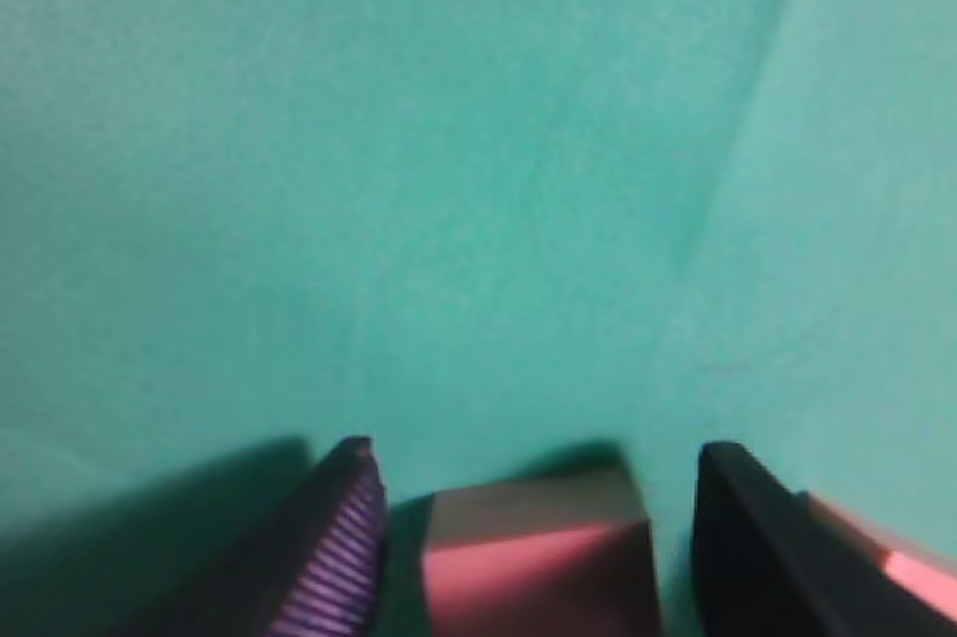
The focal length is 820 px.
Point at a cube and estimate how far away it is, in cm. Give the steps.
Pixel: (539, 587)
Edges: (425, 594), (655, 573)
Size in pixels = sqrt((655 - 425)^2 + (594 - 573)^2) = 231 px
Actual size: about 3.0 cm
Depth = focal length * actual size / size in pixels = 820 * 3.0 / 231 = 10.6 cm
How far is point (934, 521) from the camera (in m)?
0.141
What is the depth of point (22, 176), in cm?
13.5
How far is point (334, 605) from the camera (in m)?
0.094
